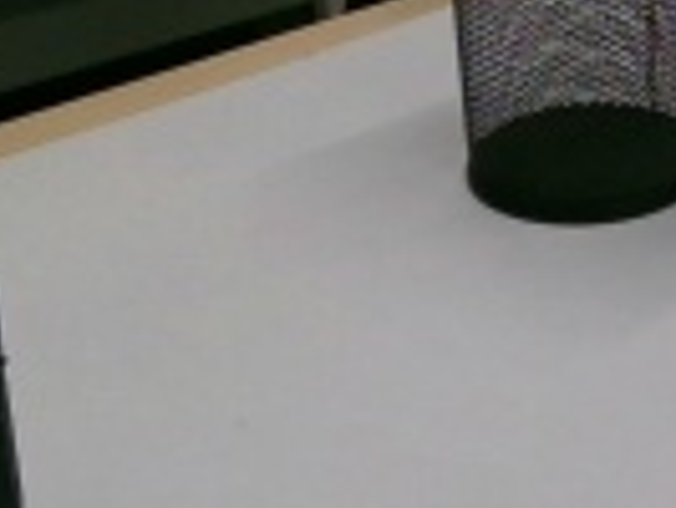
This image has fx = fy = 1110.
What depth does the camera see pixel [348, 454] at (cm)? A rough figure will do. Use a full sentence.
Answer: Relative to the camera, pixel [348, 454] sits at a depth of 27 centimetres.
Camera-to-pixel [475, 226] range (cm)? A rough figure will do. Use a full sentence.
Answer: Seen from the camera, pixel [475, 226] lies at a depth of 36 centimetres.
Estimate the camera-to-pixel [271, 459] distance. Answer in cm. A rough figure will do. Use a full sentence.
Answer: Pixel [271, 459] sits 27 centimetres from the camera.
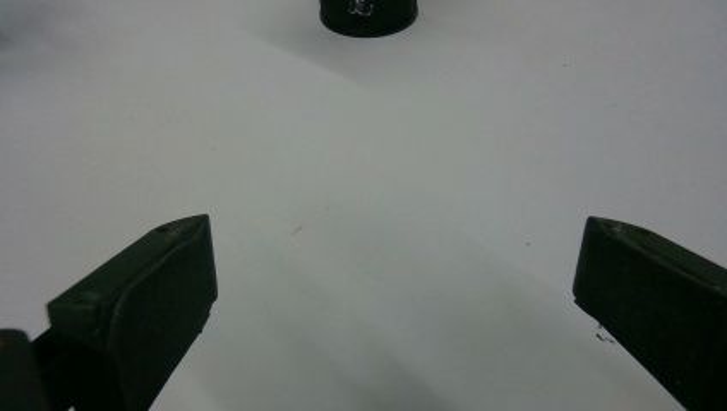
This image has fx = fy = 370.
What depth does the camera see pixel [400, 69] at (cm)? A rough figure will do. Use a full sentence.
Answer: Relative to the camera, pixel [400, 69] sits at a depth of 27 centimetres.
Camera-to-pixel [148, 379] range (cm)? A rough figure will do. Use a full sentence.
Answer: Seen from the camera, pixel [148, 379] lies at a depth of 6 centimetres.
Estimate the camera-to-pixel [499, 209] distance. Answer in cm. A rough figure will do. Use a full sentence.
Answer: Pixel [499, 209] sits 19 centimetres from the camera.
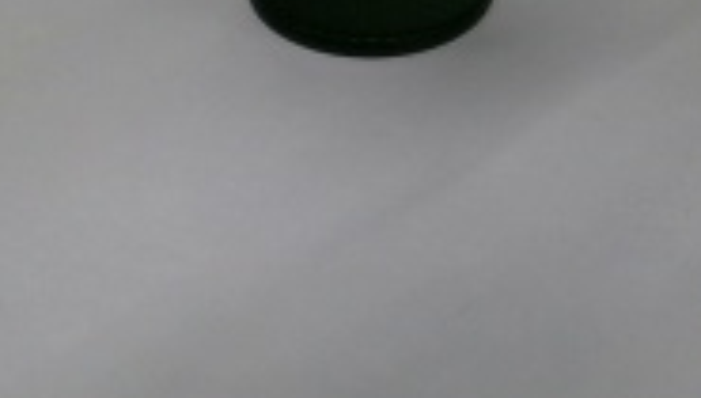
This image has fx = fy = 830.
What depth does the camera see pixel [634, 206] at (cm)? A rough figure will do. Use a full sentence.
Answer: Relative to the camera, pixel [634, 206] sits at a depth of 22 centimetres.
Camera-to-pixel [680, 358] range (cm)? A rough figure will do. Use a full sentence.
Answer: Seen from the camera, pixel [680, 358] lies at a depth of 19 centimetres.
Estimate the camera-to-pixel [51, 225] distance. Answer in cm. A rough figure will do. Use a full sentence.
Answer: Pixel [51, 225] sits 21 centimetres from the camera.
